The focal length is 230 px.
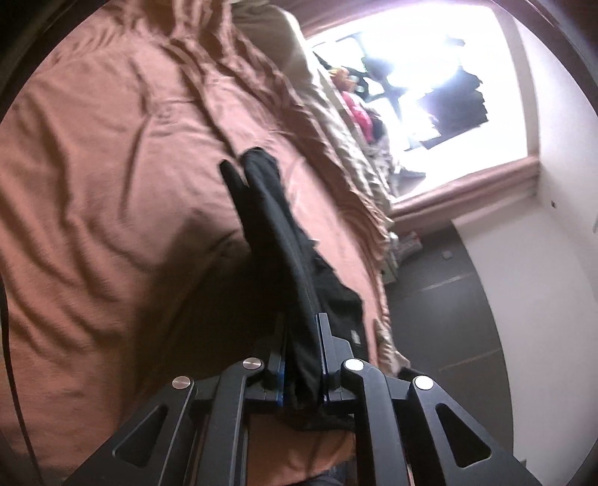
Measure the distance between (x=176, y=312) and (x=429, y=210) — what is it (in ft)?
6.41

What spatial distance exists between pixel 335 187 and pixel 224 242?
0.67m

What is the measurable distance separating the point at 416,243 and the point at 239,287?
1927 millimetres

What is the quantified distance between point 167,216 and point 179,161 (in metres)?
0.10

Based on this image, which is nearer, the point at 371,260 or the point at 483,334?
the point at 371,260

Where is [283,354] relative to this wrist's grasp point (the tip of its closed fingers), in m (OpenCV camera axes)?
(-0.006, 0.003, -0.046)

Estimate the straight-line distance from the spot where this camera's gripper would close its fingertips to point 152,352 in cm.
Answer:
14.3

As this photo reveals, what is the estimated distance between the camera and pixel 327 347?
3.46 inches

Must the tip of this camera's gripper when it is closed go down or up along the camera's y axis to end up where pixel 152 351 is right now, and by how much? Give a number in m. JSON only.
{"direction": "down", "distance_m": 0.049}

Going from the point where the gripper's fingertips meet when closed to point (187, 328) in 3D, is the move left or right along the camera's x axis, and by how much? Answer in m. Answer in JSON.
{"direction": "left", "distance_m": 0.113}

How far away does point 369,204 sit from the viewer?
109.1 centimetres

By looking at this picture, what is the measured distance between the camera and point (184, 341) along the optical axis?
0.20 metres

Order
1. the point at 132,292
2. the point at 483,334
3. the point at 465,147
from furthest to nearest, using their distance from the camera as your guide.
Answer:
the point at 465,147 → the point at 483,334 → the point at 132,292

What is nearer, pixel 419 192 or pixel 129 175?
pixel 129 175

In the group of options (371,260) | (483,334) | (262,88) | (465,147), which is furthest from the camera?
(465,147)

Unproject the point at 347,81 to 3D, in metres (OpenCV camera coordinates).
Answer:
(0.369, -1.369, 1.366)

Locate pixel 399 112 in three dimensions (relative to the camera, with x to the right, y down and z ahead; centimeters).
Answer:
(82.4, -119.9, 149.1)

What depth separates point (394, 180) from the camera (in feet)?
6.35

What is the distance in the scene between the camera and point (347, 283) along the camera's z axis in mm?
665

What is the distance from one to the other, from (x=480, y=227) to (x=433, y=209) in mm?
580

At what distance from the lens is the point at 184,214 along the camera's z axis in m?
0.25

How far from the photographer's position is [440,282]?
1.64 metres

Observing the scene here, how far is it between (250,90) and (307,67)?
1.555 feet

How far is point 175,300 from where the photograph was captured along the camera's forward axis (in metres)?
0.20

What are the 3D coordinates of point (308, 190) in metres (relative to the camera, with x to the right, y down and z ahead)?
(0.024, -0.196, 0.649)

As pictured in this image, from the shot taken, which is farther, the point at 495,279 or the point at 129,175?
the point at 495,279

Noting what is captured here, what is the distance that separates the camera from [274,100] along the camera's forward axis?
0.62 m
